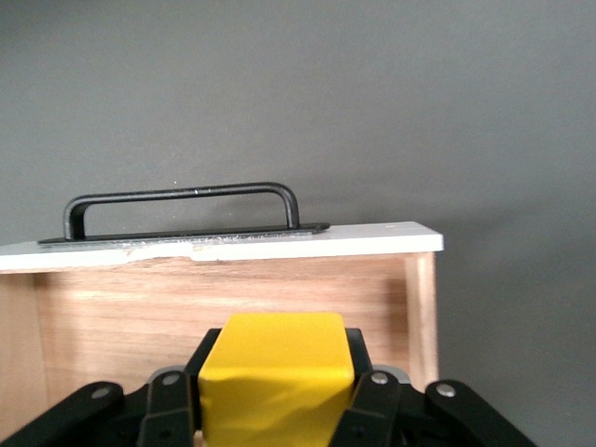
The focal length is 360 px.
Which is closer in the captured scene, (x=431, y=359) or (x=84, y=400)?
(x=84, y=400)

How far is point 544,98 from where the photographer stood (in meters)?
0.35

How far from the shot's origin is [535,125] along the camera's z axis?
1.147 feet

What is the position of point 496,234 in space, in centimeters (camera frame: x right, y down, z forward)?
(20.2, 1.0, 36.8)

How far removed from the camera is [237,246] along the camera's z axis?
210 mm

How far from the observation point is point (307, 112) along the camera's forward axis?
37.0 centimetres

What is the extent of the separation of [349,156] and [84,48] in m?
0.31

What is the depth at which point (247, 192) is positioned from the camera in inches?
9.58

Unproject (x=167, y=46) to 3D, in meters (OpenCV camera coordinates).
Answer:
(-0.140, -0.187, 0.374)

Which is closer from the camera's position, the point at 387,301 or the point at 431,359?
the point at 431,359

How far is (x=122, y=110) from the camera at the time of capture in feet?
1.28

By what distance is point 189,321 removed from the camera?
0.28 metres

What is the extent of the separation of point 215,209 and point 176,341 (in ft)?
0.50

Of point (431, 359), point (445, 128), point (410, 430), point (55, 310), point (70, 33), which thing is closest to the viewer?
point (410, 430)

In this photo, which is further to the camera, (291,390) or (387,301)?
(387,301)

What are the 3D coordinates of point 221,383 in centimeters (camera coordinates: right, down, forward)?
(-2.5, 5.0, 11.2)

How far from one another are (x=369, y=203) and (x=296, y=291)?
147 millimetres

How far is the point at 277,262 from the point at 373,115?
19.0 cm

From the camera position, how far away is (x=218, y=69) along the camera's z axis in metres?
0.37

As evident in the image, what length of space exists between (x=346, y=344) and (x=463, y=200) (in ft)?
0.94

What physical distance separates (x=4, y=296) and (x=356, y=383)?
29.8cm

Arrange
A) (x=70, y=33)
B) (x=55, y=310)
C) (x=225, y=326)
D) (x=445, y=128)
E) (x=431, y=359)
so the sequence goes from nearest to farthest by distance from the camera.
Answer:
(x=225, y=326)
(x=431, y=359)
(x=55, y=310)
(x=445, y=128)
(x=70, y=33)

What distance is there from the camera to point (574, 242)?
36.1cm
